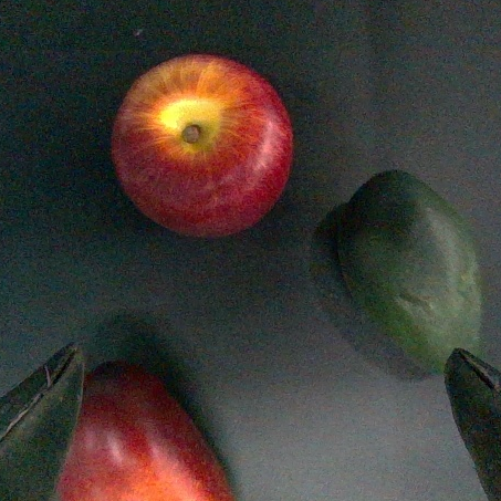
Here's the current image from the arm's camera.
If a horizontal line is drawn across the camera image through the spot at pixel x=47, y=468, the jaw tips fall above it.
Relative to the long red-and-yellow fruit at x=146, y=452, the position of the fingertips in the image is higher.
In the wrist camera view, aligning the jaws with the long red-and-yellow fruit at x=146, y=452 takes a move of 4.1cm to the left and 8.5cm down.
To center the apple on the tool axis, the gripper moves 1.9cm to the left and 2.4cm up.
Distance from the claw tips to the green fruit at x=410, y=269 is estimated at 11.2cm.
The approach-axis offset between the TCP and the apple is 9.8cm.
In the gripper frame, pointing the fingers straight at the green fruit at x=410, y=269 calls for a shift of 6.9cm to the right and 2.6cm down.
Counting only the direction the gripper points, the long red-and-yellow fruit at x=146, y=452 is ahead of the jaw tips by 3.9cm.
